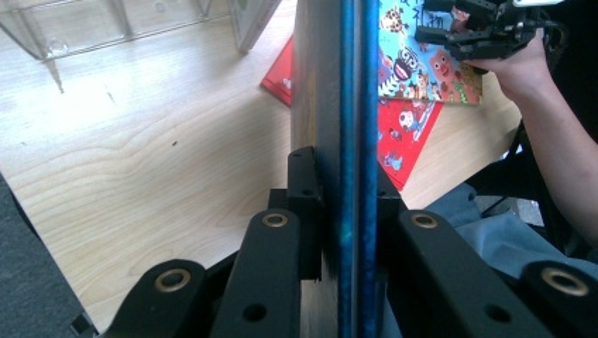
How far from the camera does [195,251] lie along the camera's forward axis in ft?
1.095

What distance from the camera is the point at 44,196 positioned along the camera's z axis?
27.8 cm

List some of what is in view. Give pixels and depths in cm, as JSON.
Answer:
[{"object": "stand", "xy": [106, 27], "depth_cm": 29.5}]

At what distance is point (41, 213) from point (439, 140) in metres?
0.507

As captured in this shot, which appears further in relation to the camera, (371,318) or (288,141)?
(288,141)

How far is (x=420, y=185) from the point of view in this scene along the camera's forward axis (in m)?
0.467

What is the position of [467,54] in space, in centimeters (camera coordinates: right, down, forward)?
(21.9, -15.0, 39.6)

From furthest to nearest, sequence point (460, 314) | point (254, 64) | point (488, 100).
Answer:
point (488, 100)
point (254, 64)
point (460, 314)

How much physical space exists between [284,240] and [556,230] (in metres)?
0.624

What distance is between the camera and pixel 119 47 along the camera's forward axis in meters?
0.300

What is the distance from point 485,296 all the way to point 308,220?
1.79 inches

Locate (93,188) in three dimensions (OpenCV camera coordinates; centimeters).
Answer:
(-19.8, 1.8, 29.4)

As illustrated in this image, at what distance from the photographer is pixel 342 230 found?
72mm

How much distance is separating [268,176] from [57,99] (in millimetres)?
219

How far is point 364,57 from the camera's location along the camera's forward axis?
2.63 inches

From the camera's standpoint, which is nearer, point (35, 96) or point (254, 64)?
point (35, 96)

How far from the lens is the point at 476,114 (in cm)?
51.3

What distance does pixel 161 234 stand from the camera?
12.58 inches
